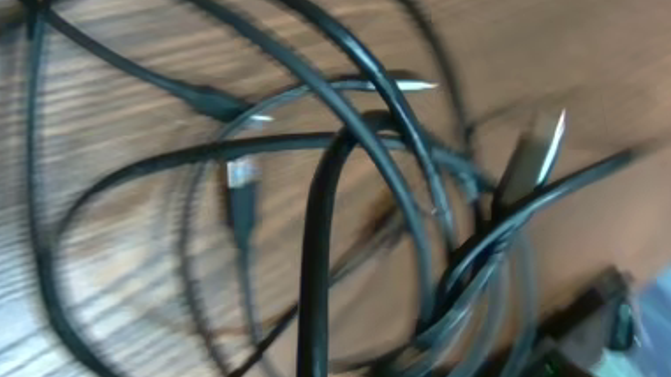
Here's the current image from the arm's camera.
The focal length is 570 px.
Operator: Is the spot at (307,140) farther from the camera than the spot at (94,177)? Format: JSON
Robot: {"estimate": true}
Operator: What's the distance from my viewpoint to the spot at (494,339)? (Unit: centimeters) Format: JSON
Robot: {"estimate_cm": 43.1}
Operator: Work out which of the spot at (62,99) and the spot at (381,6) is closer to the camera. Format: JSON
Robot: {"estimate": "spot at (62,99)"}
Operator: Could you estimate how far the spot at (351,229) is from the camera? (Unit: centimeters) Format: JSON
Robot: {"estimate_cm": 30.5}
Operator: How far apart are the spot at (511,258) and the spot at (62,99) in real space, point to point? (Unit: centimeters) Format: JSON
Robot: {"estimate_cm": 32.2}
